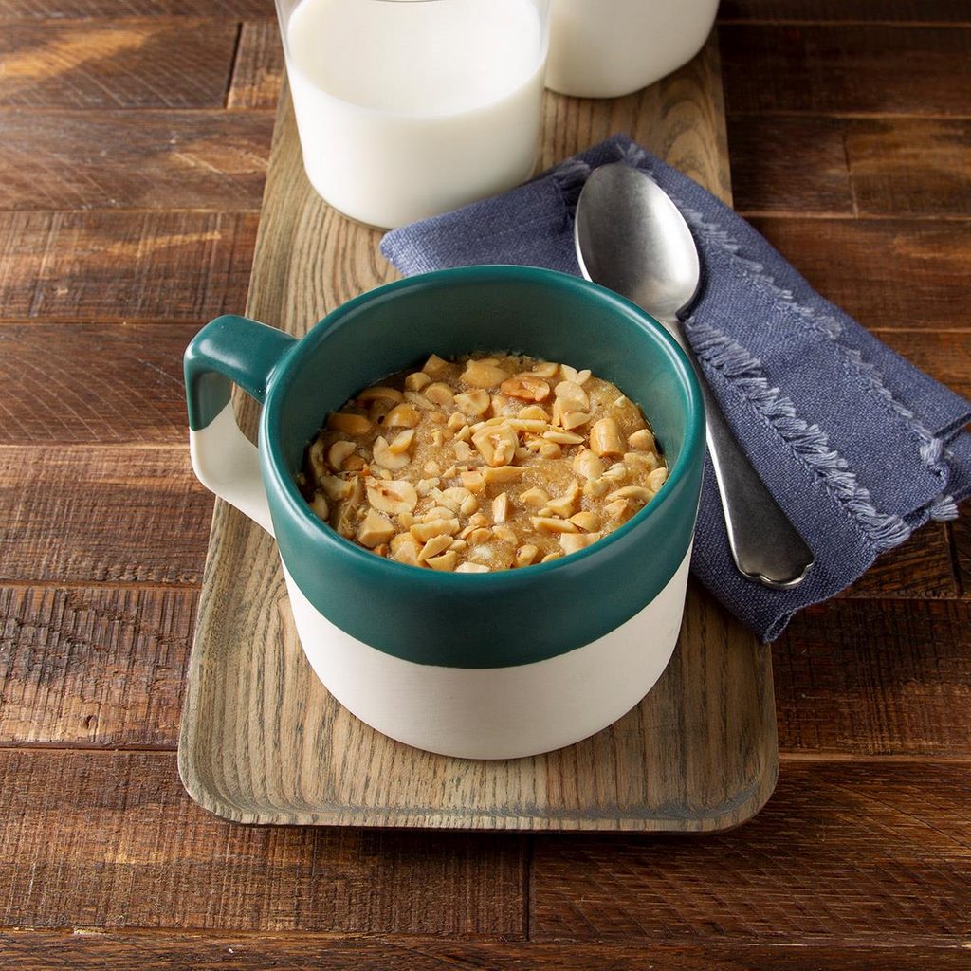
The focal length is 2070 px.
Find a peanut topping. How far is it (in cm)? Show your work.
Position in the image: (484, 466)
Endpoints: (297, 477), (655, 453)
Apparent span = √((655 - 297)² + (477 - 453)²) = 359 px
Physical span ≈ 8.9 cm
Distance = focal length · physical span / apparent span = 2070 · 8.9 / 359 = 51.3 cm
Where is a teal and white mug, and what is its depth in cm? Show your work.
Position in the image: (457, 619)
Endpoints: (240, 317), (620, 713)
Apparent span = √((620 - 240)² + (713 - 317)²) = 549 px
Physical span ≈ 13.3 cm
Distance = focal length · physical span / apparent span = 2070 · 13.3 / 549 = 50.1 cm
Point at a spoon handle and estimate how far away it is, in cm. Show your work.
Position in the image: (749, 500)
Endpoints: (668, 320), (785, 588)
Apparent span = √((785 - 668)² + (588 - 320)²) = 292 px
Physical span ≈ 7.9 cm
Distance = focal length · physical span / apparent span = 2070 · 7.9 / 292 = 56.0 cm
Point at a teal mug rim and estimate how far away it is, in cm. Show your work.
Position in the image: (434, 279)
Endpoints: (259, 449), (698, 392)
Apparent span = √((698 - 259)² + (449 - 392)²) = 443 px
Physical span ≈ 10.5 cm
Distance = focal length · physical span / apparent span = 2070 · 10.5 / 443 = 49.1 cm
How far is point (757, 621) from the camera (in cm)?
54.7
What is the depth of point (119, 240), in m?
0.682
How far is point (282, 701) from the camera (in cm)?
53.7
